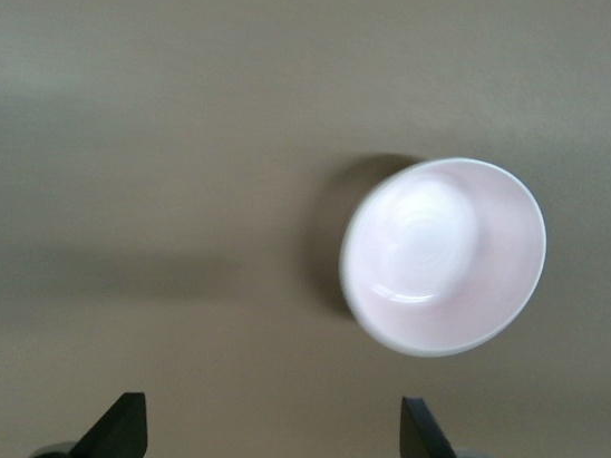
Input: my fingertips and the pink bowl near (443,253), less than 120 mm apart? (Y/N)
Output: N.
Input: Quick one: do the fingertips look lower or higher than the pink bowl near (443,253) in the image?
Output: Lower.
